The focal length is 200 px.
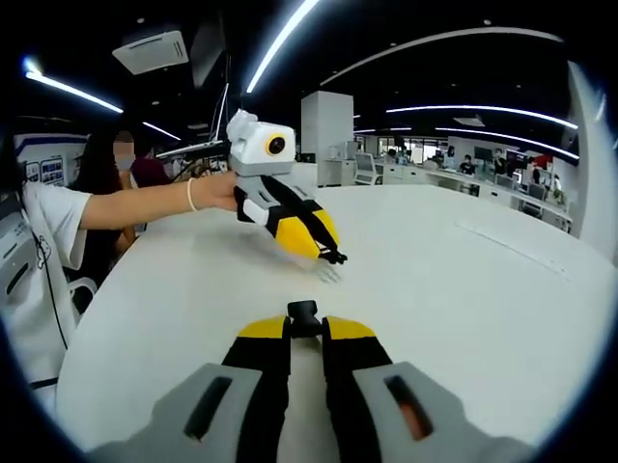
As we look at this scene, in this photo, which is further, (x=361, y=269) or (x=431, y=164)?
(x=431, y=164)

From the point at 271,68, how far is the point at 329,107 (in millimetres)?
1727

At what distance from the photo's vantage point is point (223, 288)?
0.602 feet

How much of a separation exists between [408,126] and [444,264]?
237.48 inches

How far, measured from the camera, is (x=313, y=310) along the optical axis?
135 millimetres

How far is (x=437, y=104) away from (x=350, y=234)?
17.738 feet

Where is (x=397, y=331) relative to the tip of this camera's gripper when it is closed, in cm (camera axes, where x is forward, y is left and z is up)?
(0.2, -5.6, -2.1)

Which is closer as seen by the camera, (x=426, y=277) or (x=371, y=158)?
(x=426, y=277)

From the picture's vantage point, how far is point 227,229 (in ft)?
1.088

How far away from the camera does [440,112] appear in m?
3.843

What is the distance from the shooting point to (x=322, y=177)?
4.632m

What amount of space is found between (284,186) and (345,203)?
0.894 feet

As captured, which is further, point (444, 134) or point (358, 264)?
point (444, 134)

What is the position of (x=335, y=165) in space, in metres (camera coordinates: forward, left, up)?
(4.418, -0.613, 1.473)

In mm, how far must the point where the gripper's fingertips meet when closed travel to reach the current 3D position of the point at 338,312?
32

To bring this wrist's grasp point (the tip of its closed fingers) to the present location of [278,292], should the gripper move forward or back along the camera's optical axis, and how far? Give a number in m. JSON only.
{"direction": "forward", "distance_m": 0.055}

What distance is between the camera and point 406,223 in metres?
0.348

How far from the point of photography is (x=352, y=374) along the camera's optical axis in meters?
0.062

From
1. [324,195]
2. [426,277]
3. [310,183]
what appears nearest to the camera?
[426,277]

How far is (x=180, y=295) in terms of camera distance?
16.5 cm

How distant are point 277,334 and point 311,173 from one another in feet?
6.975

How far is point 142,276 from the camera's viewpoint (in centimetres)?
18.3

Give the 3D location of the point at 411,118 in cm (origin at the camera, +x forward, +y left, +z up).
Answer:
(456.4, -291.5, 317.2)

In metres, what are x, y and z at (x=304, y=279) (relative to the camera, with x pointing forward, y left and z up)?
(0.200, 0.004, -0.049)

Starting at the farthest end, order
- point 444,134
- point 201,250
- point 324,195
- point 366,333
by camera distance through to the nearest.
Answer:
point 444,134 > point 324,195 > point 201,250 > point 366,333

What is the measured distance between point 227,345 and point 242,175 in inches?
7.22

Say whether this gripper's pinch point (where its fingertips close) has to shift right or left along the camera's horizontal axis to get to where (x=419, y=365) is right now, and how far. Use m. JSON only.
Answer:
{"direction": "right", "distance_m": 0.062}
